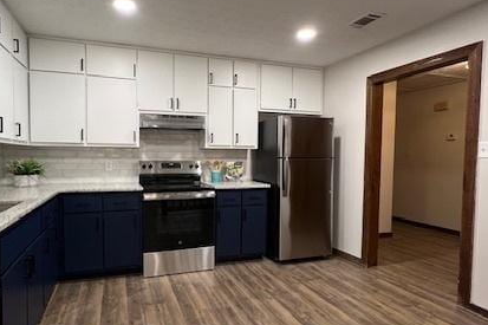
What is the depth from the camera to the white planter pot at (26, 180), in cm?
311.1
